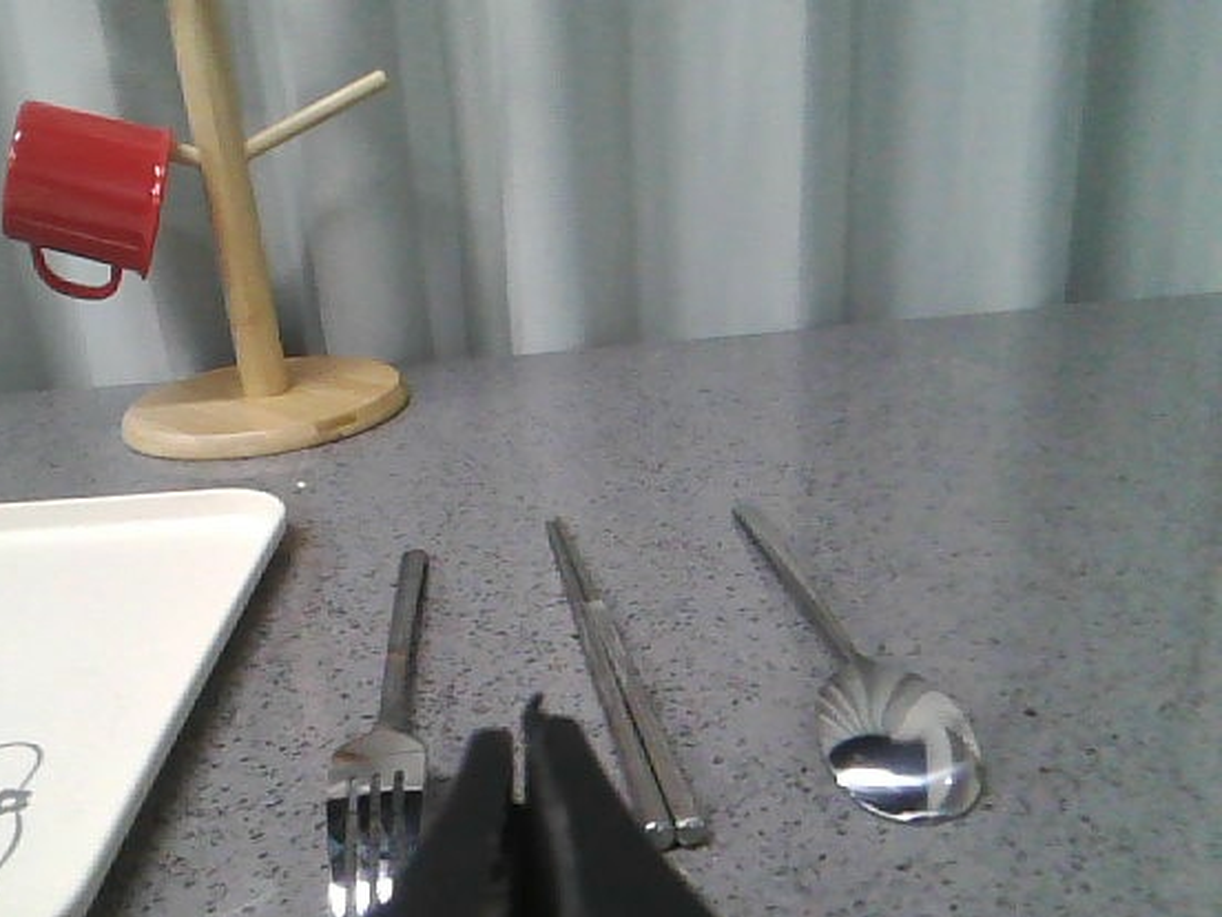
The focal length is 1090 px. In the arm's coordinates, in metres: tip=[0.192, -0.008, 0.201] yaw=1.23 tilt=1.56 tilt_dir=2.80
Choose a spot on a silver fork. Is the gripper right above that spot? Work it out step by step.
Silver fork: at (386, 732)
Going straight down, the gripper lands: below the picture
Gap right in the picture ~ -0.043 m
Gap up in the picture ~ 0.141 m
Picture right, in the arm's axes = (cos(yaw), sin(yaw)) = (cos(1.23), sin(1.23)) = (0.334, 0.942)
Picture up, in the arm's axes = (-sin(yaw), cos(yaw)) = (-0.942, 0.334)
Move = gap right * picture right + gap up * picture up = -0.043 * (0.334, 0.942) + 0.141 * (-0.942, 0.334) = (-0.147, 0.007) m
Target = tip + move = (0.192, -0.008) + (-0.147, 0.007) = (0.045, -0.001) m
Length of the move = sqrt((-0.147)**2 + 0.007**2) = 0.147 m
Lined up (within 0.02 m)? 0.147 >= 0.02, so no
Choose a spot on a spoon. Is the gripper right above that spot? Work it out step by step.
Spoon: at (868, 701)
Going straight down, the gripper lands: below the picture
Gap right in the picture ~ 0.081 m
Gap up in the picture ~ 0.151 m
Picture right, in the arm's axes = (cos(yaw), sin(yaw)) = (cos(1.23), sin(1.23)) = (0.334, 0.942)
Picture up, in the arm's axes = (-sin(yaw), cos(yaw)) = (-0.942, 0.334)
Move = gap right * picture right + gap up * picture up = 0.081 * (0.334, 0.942) + 0.151 * (-0.942, 0.334) = (-0.115, 0.127) m
Target = tip + move = (0.192, -0.008) + (-0.115, 0.127) = (0.077, 0.119) m
Length of the move = sqrt((-0.115)**2 + 0.127**2) = 0.171 m
Lined up (within 0.02 m)? 0.171 >= 0.02, so no
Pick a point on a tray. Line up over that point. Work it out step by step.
Tray: at (3, 663)
Going straight down, the gripper lands: below the picture
Gap right in the picture ~ -0.176 m
Gap up in the picture ~ 0.213 m
Picture right, in the arm's axes = (cos(yaw), sin(yaw)) = (cos(1.23), sin(1.23)) = (0.334, 0.942)
Picture up, in the arm's axes = (-sin(yaw), cos(yaw)) = (-0.942, 0.334)
Move = gap right * picture right + gap up * picture up = -0.176 * (0.334, 0.942) + 0.213 * (-0.942, 0.334) = (-0.259, -0.095) m
Target = tip + move = (0.192, -0.008) + (-0.259, -0.095) = (-0.067, -0.103) m
Length of the move = sqrt((-0.259)**2 + (-0.095)**2) = 0.276 m
Lined up already (within 0.02 m)? 0.276 >= 0.02, so no
